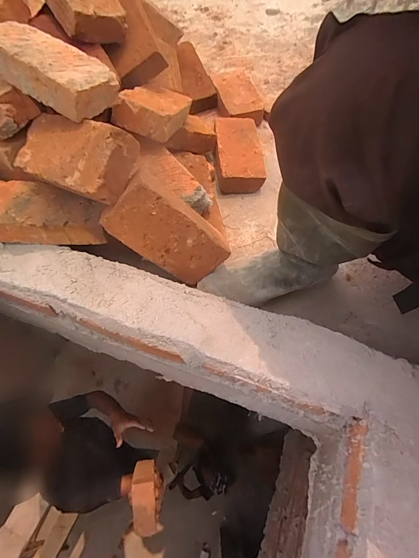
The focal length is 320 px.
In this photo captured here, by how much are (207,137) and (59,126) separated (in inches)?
14.42

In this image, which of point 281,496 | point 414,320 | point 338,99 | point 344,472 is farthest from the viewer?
point 281,496

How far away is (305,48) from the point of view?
44.52 inches

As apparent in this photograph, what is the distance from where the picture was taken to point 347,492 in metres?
0.405

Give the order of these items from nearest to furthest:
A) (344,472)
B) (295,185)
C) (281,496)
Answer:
(295,185)
(344,472)
(281,496)

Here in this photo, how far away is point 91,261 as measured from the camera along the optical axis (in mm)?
534

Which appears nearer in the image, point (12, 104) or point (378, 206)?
point (378, 206)

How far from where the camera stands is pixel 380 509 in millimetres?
360

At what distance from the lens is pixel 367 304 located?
2.077ft

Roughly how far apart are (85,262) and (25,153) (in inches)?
8.18

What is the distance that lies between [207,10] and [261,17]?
0.733 feet

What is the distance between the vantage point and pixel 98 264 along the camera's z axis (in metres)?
0.531

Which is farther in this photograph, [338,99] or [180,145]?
[180,145]

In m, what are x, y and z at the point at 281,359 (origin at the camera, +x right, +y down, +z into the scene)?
(0.098, 0.110, 0.442)

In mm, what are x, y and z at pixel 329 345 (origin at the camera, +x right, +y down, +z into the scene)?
(166, 92, 447)

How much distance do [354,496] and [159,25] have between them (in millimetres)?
1001

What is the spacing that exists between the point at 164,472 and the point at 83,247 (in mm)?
2275

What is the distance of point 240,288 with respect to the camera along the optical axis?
58.5cm

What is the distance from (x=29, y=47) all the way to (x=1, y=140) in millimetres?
153

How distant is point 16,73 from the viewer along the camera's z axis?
1.491ft

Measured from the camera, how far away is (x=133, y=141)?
46.0cm

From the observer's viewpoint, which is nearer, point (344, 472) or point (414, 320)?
point (344, 472)

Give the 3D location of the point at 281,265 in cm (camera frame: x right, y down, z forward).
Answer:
(12.2, -2.4, 54.7)
